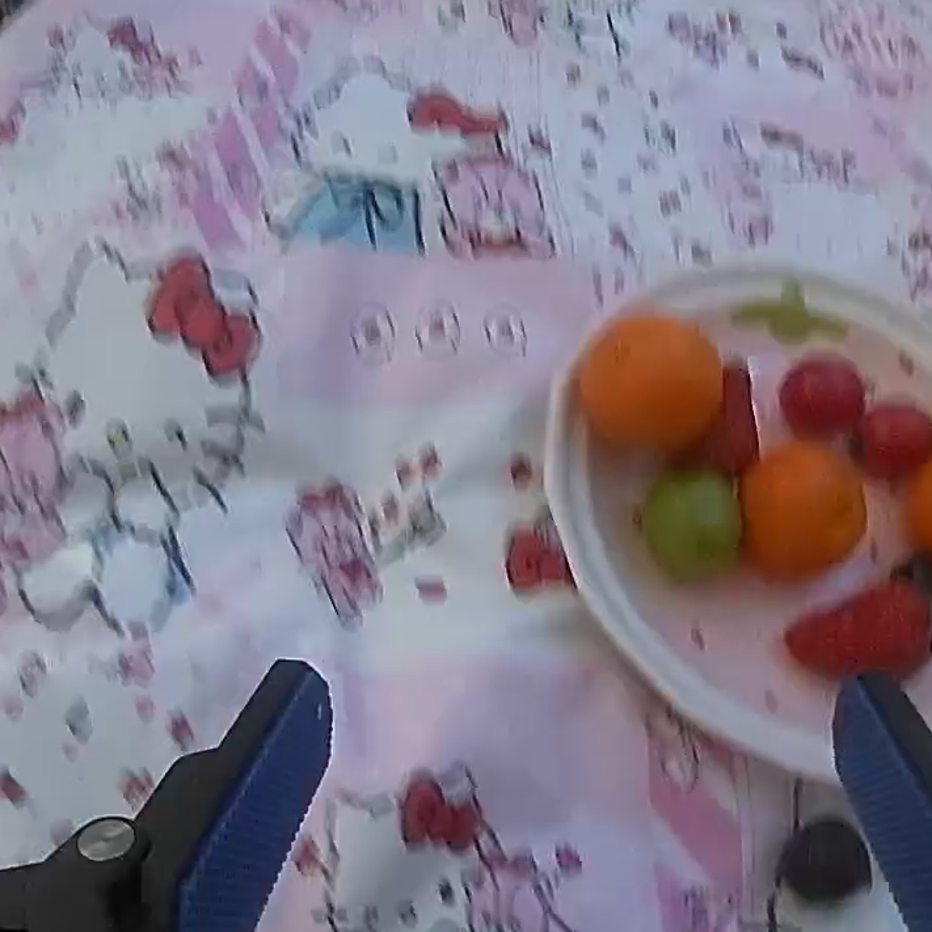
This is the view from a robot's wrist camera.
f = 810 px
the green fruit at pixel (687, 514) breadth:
1.2 inches
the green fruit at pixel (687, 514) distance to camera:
9.4 inches
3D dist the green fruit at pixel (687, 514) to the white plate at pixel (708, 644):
1.6 inches
